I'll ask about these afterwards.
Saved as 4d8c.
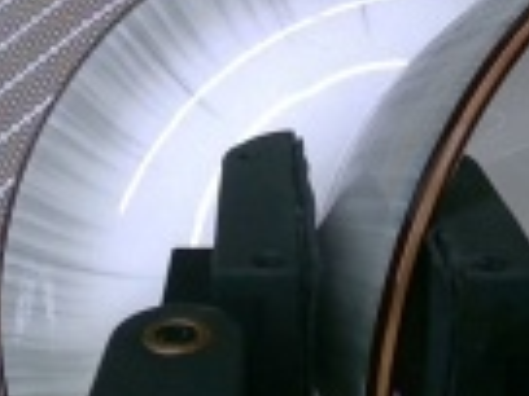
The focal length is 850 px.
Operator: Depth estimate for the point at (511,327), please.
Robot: Approximately 7.1 cm.
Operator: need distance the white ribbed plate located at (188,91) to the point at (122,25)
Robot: Around 2.3 cm, point to point.
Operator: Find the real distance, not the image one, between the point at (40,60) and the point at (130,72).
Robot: Estimated: 4.9 cm.
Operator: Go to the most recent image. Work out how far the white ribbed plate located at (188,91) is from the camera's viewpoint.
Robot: 20.8 cm, roughly.
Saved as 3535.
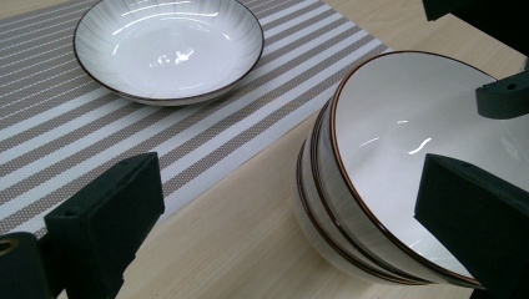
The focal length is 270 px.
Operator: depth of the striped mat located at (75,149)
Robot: About 22.5 cm.
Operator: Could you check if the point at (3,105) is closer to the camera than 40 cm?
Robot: Yes
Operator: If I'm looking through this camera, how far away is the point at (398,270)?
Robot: The camera is 11.5 cm from the point at (398,270).
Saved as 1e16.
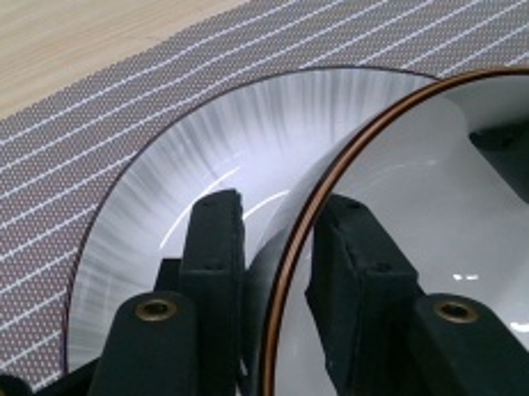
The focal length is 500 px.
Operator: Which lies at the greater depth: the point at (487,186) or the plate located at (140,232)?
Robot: The plate located at (140,232), by depth.
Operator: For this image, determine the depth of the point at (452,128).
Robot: The point at (452,128) sits about 10.8 cm away.
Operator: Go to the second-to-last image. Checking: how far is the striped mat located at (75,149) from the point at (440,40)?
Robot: About 46.7 cm apart.
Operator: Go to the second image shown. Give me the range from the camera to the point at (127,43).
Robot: About 28.8 cm.
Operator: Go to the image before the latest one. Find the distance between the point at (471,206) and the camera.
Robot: It's about 6.8 cm away.
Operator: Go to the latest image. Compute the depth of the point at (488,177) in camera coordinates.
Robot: It's 12.7 cm away.
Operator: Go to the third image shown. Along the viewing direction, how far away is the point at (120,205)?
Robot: 16.2 cm.
